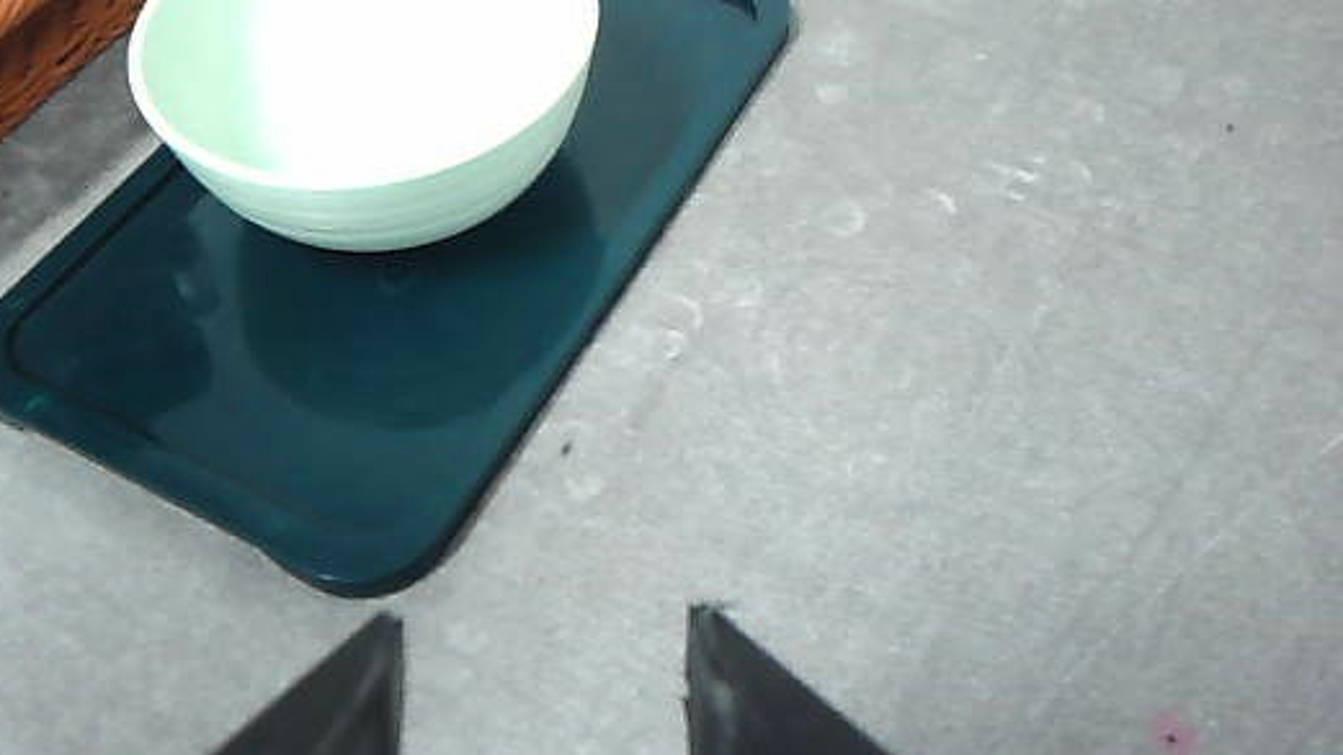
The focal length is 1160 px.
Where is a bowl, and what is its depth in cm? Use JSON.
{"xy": [359, 63], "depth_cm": 38.5}
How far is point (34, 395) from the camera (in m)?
0.335
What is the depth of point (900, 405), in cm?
32.1
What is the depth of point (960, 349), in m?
0.331
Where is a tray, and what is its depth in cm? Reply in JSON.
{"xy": [331, 403], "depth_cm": 32.9}
